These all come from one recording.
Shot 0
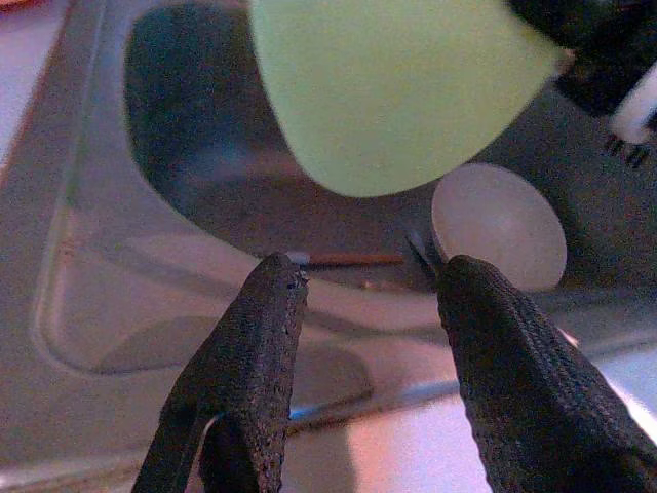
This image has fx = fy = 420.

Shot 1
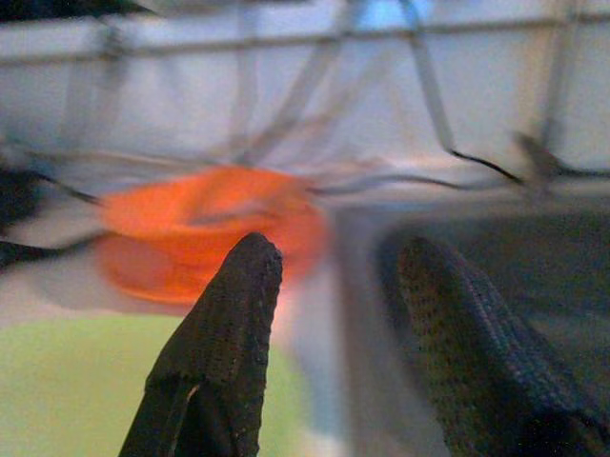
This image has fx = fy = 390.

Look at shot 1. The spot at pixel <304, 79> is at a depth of 47.6 centimeters.
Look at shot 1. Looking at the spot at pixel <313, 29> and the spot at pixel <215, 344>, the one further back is the spot at pixel <313, 29>.
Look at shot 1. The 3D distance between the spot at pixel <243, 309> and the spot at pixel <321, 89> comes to 45.9 centimeters.
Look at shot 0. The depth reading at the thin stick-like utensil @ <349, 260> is 41.9 centimeters.
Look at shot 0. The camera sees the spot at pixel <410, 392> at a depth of 12.1 centimeters.
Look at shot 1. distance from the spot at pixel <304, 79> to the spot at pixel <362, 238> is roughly 21.9 centimeters
